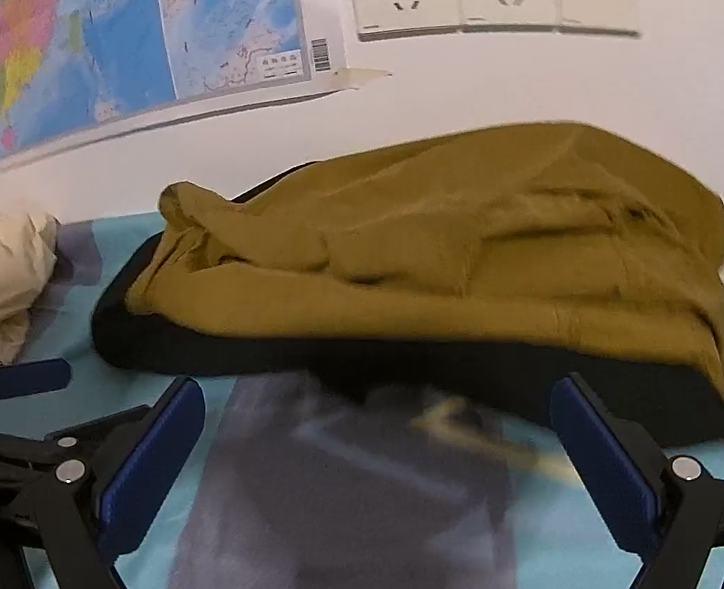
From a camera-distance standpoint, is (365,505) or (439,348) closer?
(365,505)

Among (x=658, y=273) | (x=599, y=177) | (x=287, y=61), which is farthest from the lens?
(x=287, y=61)

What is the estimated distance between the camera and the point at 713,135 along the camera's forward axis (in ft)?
0.982

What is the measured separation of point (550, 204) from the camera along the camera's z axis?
249mm

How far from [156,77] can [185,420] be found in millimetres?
360

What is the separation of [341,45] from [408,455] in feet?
0.996

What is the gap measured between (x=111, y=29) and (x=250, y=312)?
0.313 meters

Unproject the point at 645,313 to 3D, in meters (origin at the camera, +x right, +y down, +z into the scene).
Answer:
(0.165, 0.014, 0.215)

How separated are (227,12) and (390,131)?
178 millimetres

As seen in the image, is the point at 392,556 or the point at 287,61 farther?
the point at 287,61

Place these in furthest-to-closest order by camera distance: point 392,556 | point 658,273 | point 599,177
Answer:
point 599,177, point 658,273, point 392,556

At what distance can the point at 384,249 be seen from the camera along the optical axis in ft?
0.856

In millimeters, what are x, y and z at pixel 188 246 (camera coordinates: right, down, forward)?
(-127, -33, 298)

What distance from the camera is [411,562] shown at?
0.540ft

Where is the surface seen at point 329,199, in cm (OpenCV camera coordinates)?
(-2.4, -7.1, 32.0)

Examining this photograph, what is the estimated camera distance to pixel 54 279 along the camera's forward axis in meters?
0.411

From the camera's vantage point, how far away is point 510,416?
222 millimetres

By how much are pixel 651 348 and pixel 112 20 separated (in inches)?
19.76

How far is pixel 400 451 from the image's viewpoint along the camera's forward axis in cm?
21.6

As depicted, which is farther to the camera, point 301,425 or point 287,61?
point 287,61

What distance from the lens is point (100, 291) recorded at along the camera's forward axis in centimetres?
39.4

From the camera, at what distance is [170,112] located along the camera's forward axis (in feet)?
1.153

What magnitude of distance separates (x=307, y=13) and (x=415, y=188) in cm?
17.1
